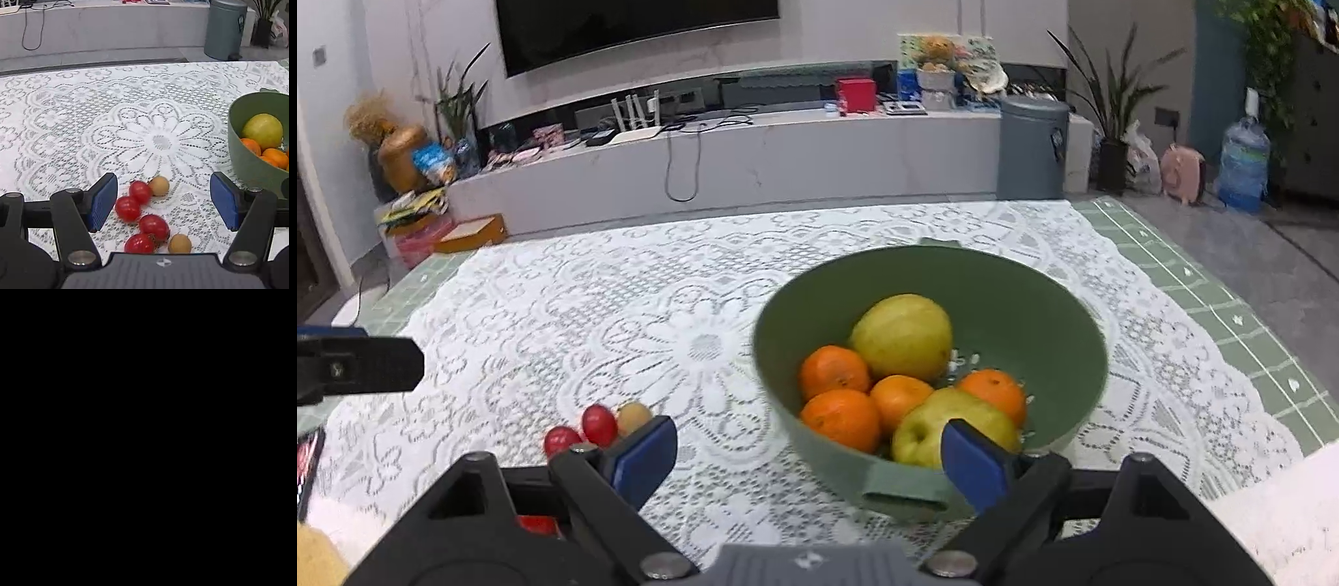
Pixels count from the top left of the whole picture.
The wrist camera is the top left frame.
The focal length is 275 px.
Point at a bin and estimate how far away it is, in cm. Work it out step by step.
Position in the image: (226, 27)
Opposite edges: (206, 26), (243, 31)
Span in pixels = sqrt((243 - 206)^2 + (31 - 26)^2) = 37 px
Real span: about 24.7 cm
Distance from the camera = focal length * real span / span in pixels = 275 * 24.7 / 37 = 183.6 cm
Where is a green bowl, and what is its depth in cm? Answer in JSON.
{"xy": [239, 162], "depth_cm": 33.8}
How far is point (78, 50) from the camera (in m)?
1.72
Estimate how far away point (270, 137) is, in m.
0.39
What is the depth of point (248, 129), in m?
0.40
